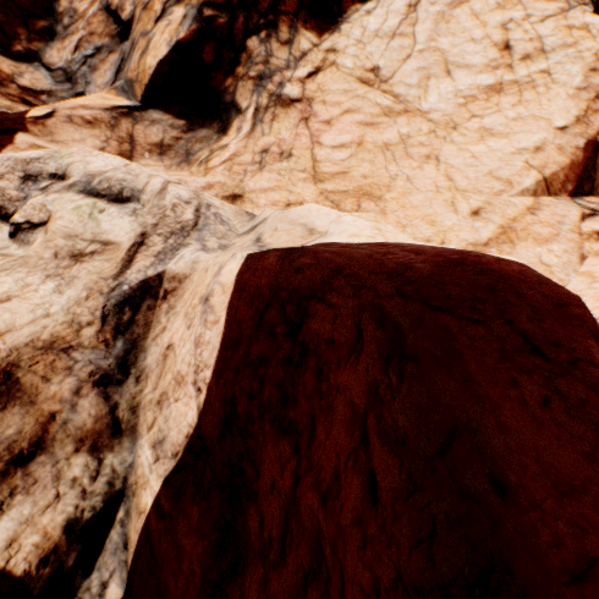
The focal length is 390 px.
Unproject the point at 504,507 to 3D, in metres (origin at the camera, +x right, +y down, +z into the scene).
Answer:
(0.61, 0.62, 1.23)

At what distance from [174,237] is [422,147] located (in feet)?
31.3

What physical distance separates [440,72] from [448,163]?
4.49 meters

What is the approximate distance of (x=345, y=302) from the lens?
1.94 m

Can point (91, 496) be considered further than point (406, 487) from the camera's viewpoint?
Yes

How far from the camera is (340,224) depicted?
11.1 ft

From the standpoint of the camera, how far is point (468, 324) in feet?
5.83

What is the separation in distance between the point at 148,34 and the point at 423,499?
16251mm

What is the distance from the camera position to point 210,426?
2705 millimetres

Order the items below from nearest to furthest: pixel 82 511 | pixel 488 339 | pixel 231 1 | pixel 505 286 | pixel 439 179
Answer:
pixel 488 339 < pixel 505 286 < pixel 82 511 < pixel 439 179 < pixel 231 1

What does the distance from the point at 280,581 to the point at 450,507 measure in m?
1.09

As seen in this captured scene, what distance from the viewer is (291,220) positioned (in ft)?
12.4

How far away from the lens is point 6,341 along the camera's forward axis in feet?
11.0

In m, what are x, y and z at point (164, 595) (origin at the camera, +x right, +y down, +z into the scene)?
(-0.83, 1.79, 2.46)

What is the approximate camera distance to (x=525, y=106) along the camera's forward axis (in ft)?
39.5

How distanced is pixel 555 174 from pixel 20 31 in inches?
807

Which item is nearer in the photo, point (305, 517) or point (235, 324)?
point (305, 517)

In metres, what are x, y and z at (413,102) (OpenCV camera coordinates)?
(3.77, -6.56, 12.72)

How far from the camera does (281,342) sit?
2.36 m

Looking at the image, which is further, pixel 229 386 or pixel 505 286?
pixel 229 386

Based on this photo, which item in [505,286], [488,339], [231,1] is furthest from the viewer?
[231,1]

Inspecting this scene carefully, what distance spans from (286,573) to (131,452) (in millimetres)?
2361

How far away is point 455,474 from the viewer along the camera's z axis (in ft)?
4.16
